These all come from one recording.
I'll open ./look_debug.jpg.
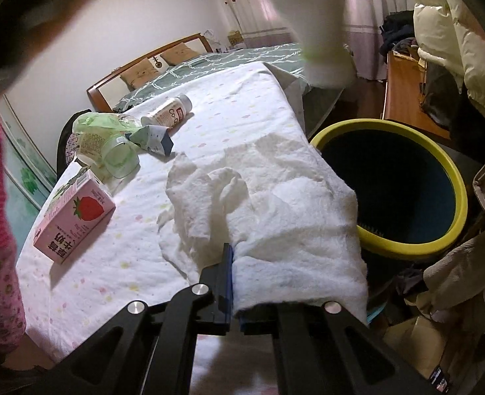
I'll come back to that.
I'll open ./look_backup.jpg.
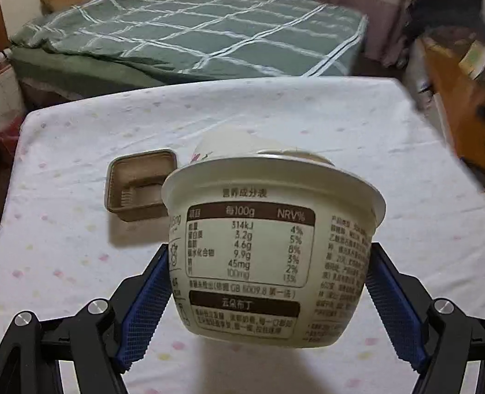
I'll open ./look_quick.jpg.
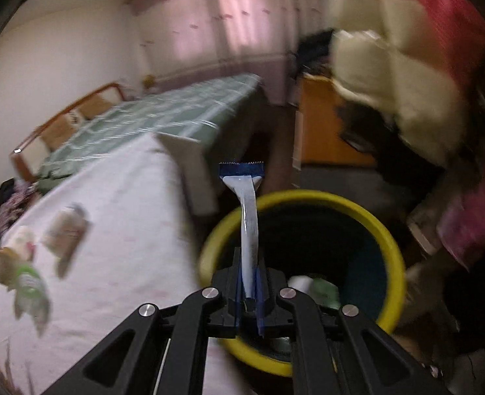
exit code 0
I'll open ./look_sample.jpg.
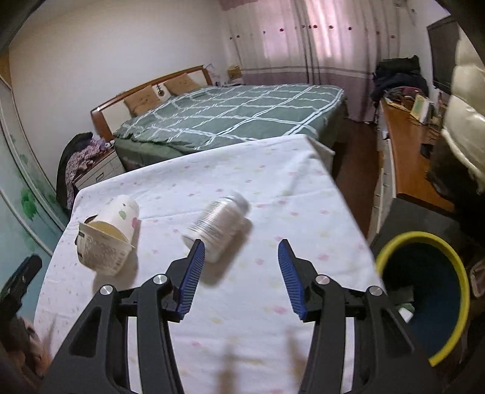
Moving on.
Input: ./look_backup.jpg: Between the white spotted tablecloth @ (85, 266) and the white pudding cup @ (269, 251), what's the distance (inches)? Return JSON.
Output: {"value_in": 8.3}
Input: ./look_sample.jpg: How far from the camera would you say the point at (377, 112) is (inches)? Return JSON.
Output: {"value_in": 68.8}
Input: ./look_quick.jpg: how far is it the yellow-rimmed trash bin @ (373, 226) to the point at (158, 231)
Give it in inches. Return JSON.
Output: {"value_in": 10.5}
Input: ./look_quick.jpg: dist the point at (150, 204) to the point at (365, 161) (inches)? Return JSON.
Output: {"value_in": 22.3}
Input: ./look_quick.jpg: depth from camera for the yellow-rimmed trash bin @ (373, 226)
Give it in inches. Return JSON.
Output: {"value_in": 8.6}
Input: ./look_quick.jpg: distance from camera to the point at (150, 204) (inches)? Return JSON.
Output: {"value_in": 9.8}
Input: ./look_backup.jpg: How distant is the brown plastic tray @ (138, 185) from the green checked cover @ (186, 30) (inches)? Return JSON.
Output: {"value_in": 46.3}
